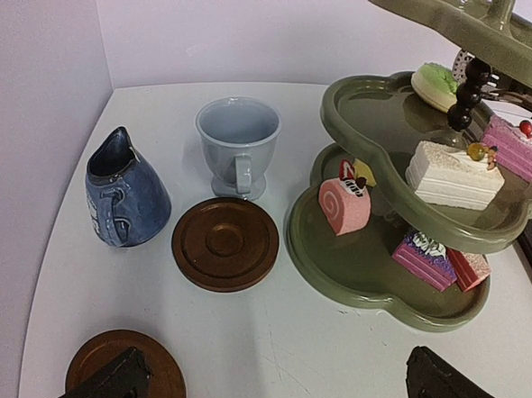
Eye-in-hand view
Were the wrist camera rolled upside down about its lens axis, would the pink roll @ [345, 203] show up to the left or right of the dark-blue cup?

left

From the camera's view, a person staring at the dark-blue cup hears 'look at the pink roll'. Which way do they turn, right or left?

right

